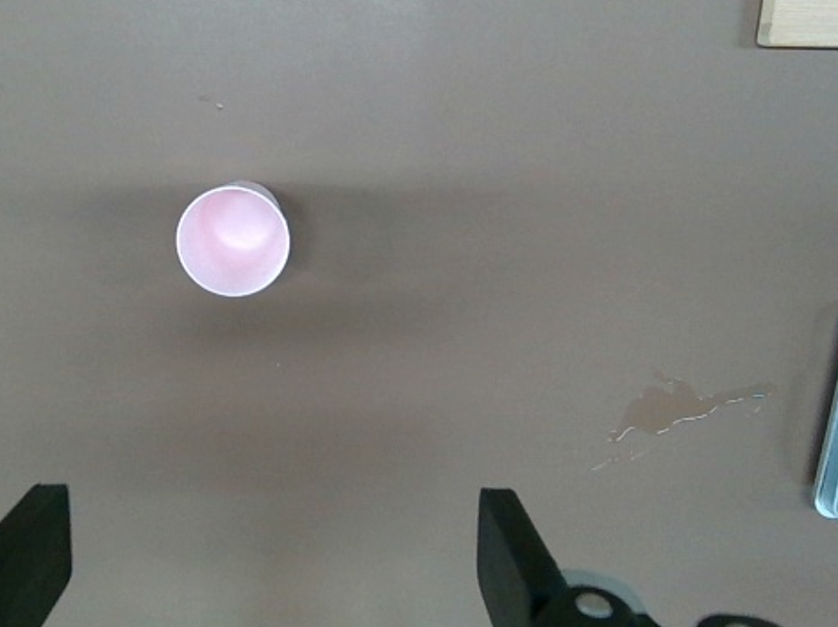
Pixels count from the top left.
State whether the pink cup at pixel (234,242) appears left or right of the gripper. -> left
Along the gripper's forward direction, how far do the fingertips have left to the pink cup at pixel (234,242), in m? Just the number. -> 0.379
